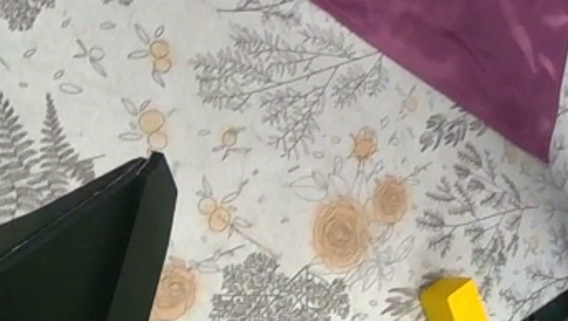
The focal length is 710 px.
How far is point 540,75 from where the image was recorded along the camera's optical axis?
1.722 ft

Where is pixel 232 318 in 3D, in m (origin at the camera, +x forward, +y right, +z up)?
(0.378, -0.024, -0.079)

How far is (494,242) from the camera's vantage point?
1.592 ft

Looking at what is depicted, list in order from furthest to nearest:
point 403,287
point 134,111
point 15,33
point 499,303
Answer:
point 499,303 → point 403,287 → point 134,111 → point 15,33

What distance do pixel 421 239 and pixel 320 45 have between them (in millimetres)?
138

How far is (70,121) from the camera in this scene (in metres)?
0.341

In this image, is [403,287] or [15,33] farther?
[403,287]

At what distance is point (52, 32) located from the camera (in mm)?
338

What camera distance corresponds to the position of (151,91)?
362 mm

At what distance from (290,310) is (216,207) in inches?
2.78

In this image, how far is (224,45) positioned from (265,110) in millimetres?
42

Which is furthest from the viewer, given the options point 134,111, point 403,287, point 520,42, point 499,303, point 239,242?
point 520,42

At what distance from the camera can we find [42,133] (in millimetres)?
334

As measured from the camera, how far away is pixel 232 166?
384mm

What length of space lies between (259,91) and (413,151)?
116 millimetres

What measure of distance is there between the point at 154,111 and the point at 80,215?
254mm

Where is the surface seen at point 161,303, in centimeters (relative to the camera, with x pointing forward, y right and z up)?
(35.9, -5.6, -6.7)

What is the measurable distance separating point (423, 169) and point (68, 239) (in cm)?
36.7

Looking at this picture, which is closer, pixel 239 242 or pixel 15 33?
pixel 15 33

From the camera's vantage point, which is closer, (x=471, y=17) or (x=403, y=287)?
(x=403, y=287)

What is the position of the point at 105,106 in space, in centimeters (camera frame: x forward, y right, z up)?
(34.9, -8.3, 2.6)

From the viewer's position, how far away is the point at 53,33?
1.112ft

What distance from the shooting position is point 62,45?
0.340 m
